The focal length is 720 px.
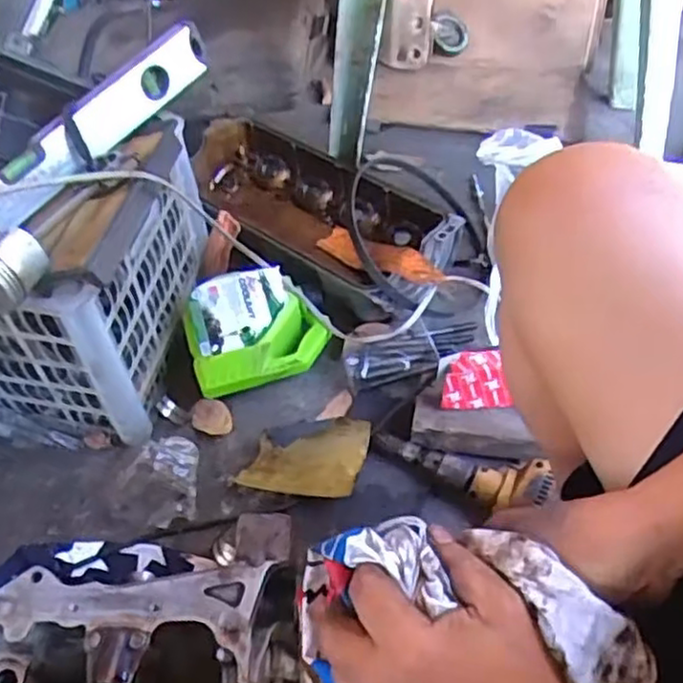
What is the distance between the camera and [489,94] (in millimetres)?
1236

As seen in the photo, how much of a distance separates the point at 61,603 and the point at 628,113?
1.122 m

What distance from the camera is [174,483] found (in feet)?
2.661

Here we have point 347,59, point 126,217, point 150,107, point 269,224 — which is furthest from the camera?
point 269,224

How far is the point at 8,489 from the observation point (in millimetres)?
847

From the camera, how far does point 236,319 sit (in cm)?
86.8

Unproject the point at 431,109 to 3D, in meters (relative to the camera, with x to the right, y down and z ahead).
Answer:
(0.155, -0.398, 1.228)

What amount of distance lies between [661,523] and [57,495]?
69.7cm

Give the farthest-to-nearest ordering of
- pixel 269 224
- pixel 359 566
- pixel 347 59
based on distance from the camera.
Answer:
pixel 269 224 > pixel 347 59 > pixel 359 566

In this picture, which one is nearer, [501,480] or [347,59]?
[501,480]

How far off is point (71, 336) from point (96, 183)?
0.154 m

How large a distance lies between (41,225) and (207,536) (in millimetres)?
372

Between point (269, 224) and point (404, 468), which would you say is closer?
point (404, 468)

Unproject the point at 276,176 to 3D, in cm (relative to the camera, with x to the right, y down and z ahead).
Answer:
(-9.9, -25.4, 110.1)

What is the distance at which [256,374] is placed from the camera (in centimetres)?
86.9

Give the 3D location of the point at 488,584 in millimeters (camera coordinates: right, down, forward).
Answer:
(72, 120, 352)

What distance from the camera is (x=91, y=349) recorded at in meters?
0.740

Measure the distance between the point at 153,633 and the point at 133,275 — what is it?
1.331 feet

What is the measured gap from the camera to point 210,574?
52.9 centimetres

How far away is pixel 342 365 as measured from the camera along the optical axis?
0.936m

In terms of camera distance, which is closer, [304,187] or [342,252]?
[342,252]

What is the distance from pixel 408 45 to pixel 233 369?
0.746 meters

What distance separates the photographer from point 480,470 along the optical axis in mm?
784
